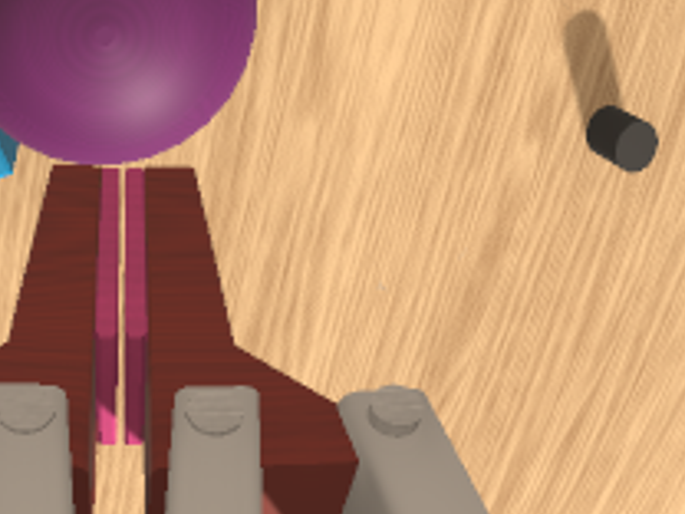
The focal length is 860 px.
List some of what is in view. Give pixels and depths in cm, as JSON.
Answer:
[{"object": "ball", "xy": [100, 8], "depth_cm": 14.0}, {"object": "cap", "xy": [624, 140], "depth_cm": 24.2}]

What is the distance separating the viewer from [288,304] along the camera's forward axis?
25.2 centimetres

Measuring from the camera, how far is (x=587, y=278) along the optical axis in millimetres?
281

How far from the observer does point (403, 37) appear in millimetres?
228

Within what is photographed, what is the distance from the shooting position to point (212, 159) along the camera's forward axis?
227mm

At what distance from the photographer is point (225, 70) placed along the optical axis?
162mm
